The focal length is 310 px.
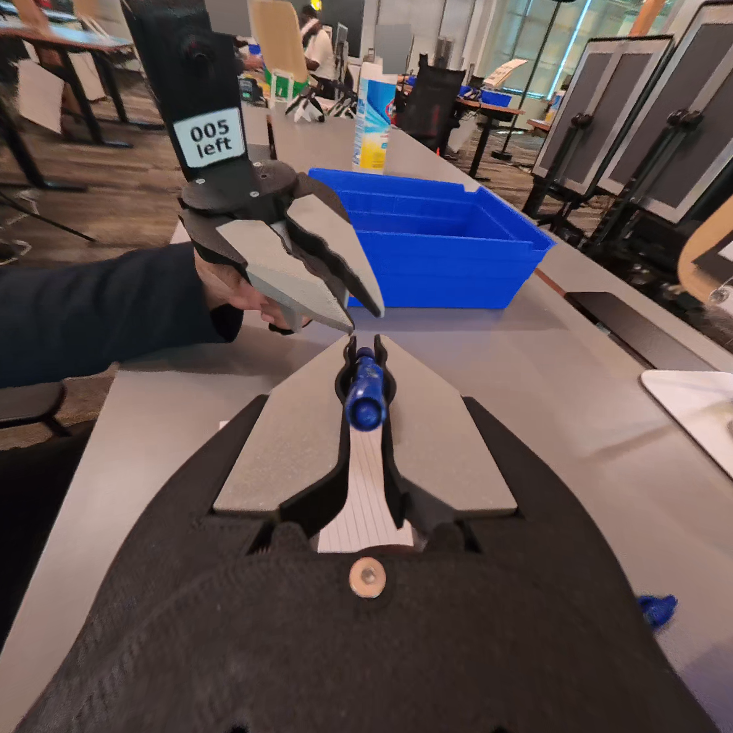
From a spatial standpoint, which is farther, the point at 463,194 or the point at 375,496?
the point at 463,194

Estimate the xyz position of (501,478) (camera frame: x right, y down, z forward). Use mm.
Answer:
(31, 26, 70)

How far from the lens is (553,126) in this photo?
92.7 centimetres

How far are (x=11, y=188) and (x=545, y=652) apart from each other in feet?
11.312

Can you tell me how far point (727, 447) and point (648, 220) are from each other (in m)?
1.980

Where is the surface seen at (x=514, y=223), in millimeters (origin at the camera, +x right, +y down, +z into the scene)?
(205, -198, 427)

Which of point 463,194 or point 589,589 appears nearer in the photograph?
point 589,589

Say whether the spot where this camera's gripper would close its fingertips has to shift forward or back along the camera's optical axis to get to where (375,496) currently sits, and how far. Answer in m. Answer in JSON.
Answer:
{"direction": "forward", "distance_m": 0.074}

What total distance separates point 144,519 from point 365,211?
1.699 ft

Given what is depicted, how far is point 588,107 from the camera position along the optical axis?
0.824m

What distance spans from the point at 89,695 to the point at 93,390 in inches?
57.06

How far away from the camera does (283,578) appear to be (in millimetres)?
49

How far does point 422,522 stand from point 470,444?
0.073 ft

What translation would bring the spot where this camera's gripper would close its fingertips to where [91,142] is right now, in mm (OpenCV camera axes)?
(-2687, -2180, 2856)

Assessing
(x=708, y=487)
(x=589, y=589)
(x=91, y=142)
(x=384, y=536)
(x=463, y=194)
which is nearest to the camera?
(x=589, y=589)

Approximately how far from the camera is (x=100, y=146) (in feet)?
9.644

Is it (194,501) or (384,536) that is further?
(384,536)

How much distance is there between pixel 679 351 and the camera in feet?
1.388

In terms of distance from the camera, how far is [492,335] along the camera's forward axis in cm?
38.9

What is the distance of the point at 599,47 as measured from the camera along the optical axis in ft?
2.578

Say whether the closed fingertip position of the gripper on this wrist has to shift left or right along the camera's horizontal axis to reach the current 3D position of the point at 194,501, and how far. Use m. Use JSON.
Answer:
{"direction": "left", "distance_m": 0.036}

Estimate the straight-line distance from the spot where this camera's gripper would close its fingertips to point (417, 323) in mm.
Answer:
245

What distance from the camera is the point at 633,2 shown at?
4.927m

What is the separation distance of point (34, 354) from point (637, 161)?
3.570ft

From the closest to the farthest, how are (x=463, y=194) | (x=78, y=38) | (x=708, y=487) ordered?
(x=708, y=487) < (x=463, y=194) < (x=78, y=38)

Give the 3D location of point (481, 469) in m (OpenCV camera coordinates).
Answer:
(0.027, 0.024, 0.072)

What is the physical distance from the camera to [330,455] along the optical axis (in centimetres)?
7.6
